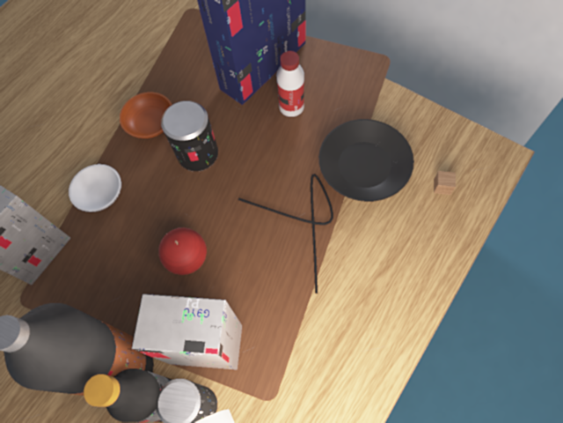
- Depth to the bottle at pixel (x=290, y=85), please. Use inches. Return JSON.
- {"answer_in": 31.2}
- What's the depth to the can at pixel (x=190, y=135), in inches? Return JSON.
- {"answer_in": 29.0}
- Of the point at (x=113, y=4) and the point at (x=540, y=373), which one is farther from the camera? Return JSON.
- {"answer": "point at (x=540, y=373)"}
